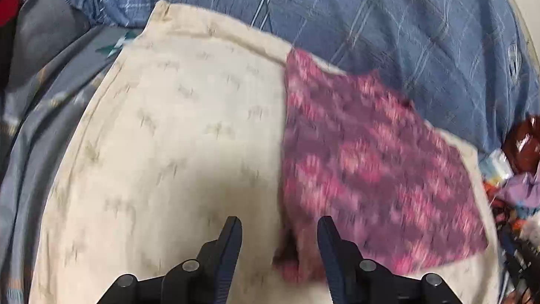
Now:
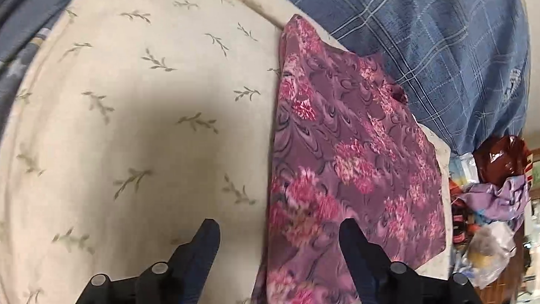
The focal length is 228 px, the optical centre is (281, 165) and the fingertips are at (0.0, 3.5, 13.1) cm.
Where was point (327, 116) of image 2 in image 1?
[328, 122]
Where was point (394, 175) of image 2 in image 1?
[406, 169]
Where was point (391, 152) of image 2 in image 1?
[402, 151]
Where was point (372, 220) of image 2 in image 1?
[383, 205]
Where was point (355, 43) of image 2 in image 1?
[351, 65]
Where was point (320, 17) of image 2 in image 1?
[315, 50]
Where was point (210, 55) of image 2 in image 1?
[229, 89]
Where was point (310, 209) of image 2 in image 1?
[317, 186]
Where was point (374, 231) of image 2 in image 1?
[388, 215]
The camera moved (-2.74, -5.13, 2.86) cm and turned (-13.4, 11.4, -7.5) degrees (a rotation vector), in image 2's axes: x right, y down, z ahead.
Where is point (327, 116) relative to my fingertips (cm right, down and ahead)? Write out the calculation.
In image 1: (328, 122)
Lens distortion: small
With the camera's turn undone = (328, 122) rotated by (13.4, -11.4, 7.5) degrees = (293, 69)
Shift in y = 69 − 116 = -47 px
Pixels from centre = 69 − 165 = -96 px
Depth = (focal length × move down − pixels from centre × move ahead) ÷ shift = (228 × (-5.13) − (-96) × 2.86) ÷ (-47) = (-1169.64 − (-274.56)) ÷ (-47) = -895.08 ÷ (-47) = 19.0 cm
Right of the camera ≈ 4.0 cm
Down from the camera ≈ -4.2 cm
From the fingertips = (right, down, depth) − fingertips = (4.0, -4.2, 19.0) − (0.0, 3.5, 13.1) = (4.0, -7.7, 5.9) cm
Would the fingertips close on that exact spot? no
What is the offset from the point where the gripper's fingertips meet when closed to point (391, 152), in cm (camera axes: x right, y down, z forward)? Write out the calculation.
In image 1: (402, 151)
Lens distortion: significant, but it mostly cancels in the depth
With the camera's turn undone = (402, 151) rotated by (13.4, -11.4, 7.5) degrees = (356, 112)
Shift in y = 112 − 152 = -40 px
Pixels from centre = 112 − 165 = -53 px
Depth = (focal length × move down − pixels from centre × move ahead) ÷ shift = (228 × (-5.13) − (-53) × 2.86) ÷ (-40) = (-1169.64 − (-151.58)) ÷ (-40) = -1018.06 ÷ (-40) = 25.5 cm
Right of the camera ≈ 13.4 cm
Down from the camera ≈ -1.5 cm
From the fingertips = (right, down, depth) − fingertips = (13.4, -1.5, 25.5) − (0.0, 3.5, 13.1) = (13.4, -5.0, 12.4) cm
Would the fingertips close on that exact spot? no
